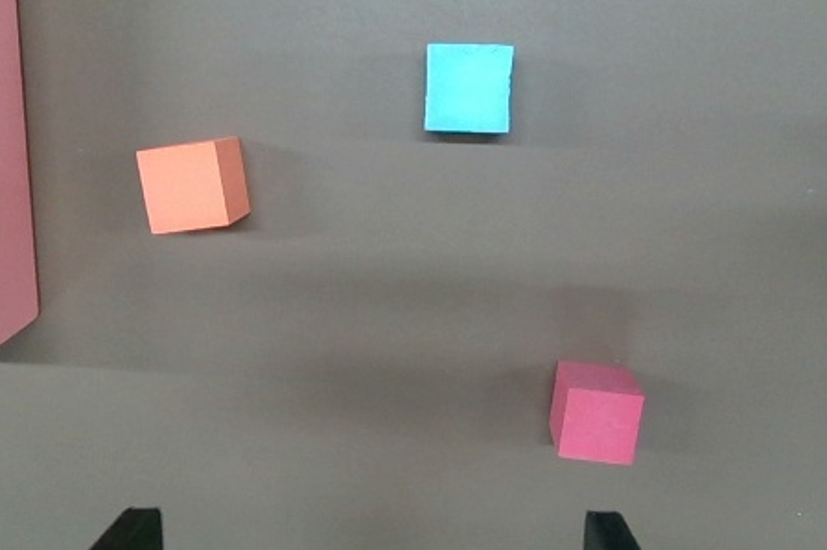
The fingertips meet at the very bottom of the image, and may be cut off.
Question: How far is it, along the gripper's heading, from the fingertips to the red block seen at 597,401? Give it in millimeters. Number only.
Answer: 377

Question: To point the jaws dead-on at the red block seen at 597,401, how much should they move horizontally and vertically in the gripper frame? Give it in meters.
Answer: right by 0.144; down by 0.081

